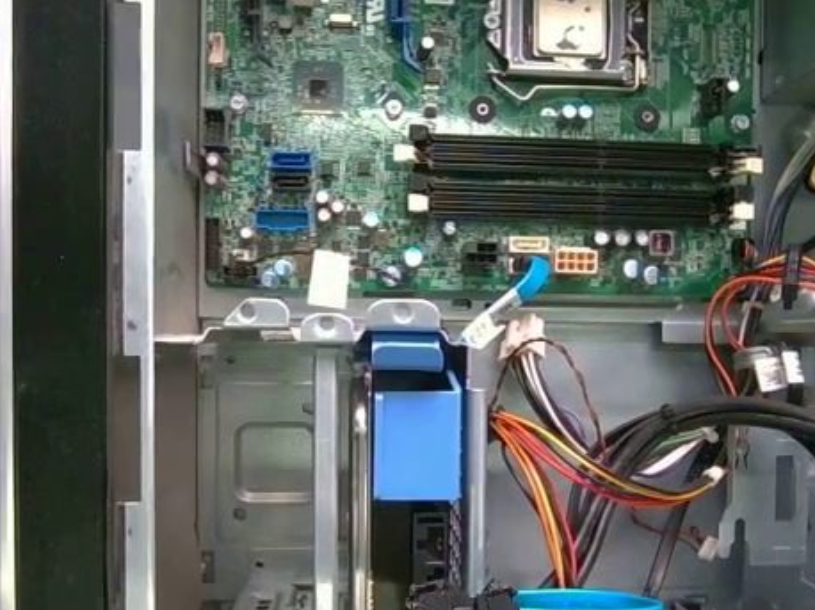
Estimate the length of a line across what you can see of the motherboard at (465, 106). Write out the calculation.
Physical size ≈ 25.0 cm
Endpoints: (203, 106), (753, 106)
Size in pixels = 753 − 203 = 550 px
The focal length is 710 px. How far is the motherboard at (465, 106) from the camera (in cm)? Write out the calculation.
Distance = focal length × physical size / size in pixels = 710 × 25.0 / 550 = 32.3 cm
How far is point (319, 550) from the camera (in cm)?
17.3
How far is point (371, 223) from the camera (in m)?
0.306
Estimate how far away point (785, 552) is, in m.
0.285
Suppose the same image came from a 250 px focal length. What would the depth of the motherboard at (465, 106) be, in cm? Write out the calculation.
Distance = focal length × physical size / size in pixels = 250 × 25.0 / 550 = 11.4 cm
